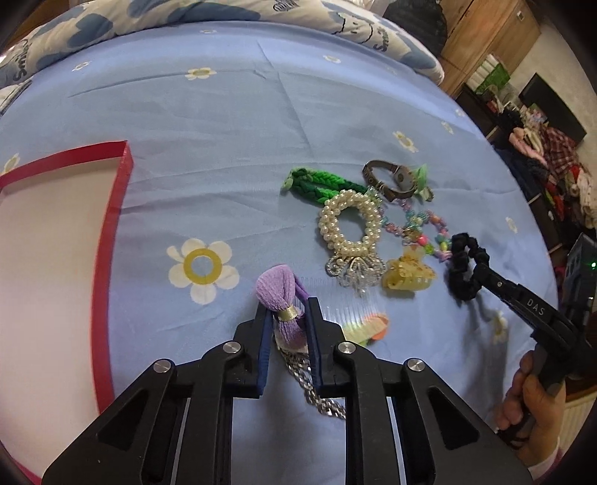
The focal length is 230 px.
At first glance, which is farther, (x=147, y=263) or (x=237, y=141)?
(x=237, y=141)

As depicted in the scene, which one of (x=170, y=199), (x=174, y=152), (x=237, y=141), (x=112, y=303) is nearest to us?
(x=112, y=303)

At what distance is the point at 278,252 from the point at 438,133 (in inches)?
19.12

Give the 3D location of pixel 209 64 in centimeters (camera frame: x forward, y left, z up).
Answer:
(27.0, 12.7, 29.3)

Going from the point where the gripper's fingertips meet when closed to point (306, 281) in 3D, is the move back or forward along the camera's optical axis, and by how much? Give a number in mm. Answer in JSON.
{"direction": "forward", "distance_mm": 28}

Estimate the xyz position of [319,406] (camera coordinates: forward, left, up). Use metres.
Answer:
(0.119, -0.020, -0.102)

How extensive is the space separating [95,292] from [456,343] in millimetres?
287

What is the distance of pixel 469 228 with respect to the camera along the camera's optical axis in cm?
25.3

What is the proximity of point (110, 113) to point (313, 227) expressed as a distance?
0.280 meters

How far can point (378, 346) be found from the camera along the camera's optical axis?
0.147 metres

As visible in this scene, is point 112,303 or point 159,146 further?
point 159,146

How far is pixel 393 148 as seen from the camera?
27.9cm

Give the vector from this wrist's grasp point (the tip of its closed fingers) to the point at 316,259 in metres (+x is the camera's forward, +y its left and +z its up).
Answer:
(0.039, -0.022, 0.024)

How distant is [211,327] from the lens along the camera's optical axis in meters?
0.129

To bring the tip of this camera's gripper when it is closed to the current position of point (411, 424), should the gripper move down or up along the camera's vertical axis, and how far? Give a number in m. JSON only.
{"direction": "down", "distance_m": 0.019}

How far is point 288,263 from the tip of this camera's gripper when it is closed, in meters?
0.039

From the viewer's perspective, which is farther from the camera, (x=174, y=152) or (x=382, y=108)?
(x=382, y=108)

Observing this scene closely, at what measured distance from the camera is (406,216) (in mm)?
220

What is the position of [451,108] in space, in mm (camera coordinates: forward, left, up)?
(575, -603, 508)

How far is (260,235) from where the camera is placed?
0.166 meters

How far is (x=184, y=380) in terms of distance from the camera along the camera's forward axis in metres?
0.064

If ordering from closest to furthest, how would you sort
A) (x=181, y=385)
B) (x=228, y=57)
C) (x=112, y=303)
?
(x=181, y=385) → (x=112, y=303) → (x=228, y=57)

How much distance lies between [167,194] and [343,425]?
21.1 centimetres

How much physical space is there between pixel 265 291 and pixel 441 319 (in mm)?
172

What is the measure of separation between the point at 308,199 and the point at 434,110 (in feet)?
1.954

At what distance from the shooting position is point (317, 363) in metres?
0.075

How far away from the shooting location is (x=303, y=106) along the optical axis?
26.2 cm
